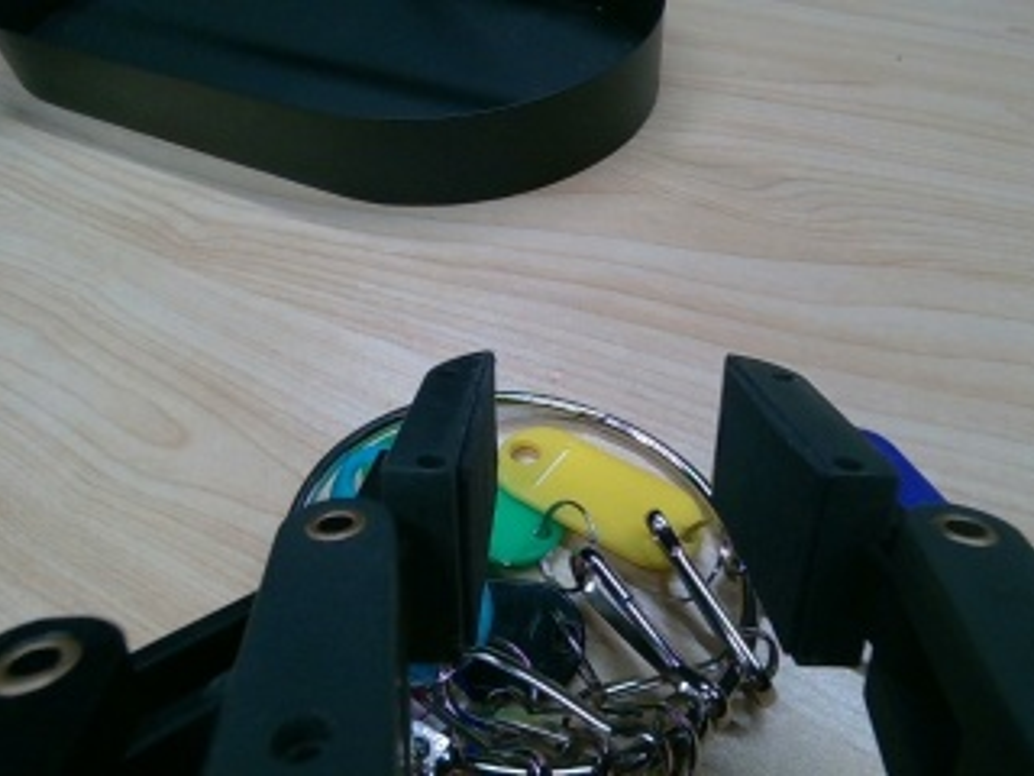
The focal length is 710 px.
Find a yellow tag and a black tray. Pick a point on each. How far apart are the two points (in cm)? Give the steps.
Yellow tag: pixel (554, 467), depth ≈ 15.1 cm
Black tray: pixel (399, 101), depth ≈ 26.2 cm
Difference across the image ≈ 13.7 cm
Depth difference = 26.2 - 15.1 = 11.1 cm
Distance = √(difference across the image² + depth difference²) = √(13.7² + 11.1²) = 17.6 cm
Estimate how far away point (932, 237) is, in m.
0.202
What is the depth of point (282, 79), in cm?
27.9
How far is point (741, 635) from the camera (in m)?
0.121
